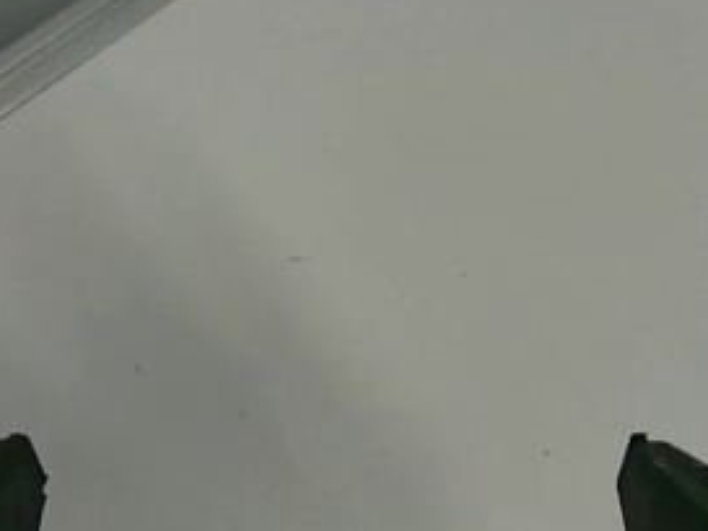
The extra depth of the spot at pixel 195,53 over the spot at pixel 239,420 is 6cm.
The photo places the spot at pixel 379,268 at a depth of 39cm.
From the lens, the spot at pixel 128,32 is about 43cm away.
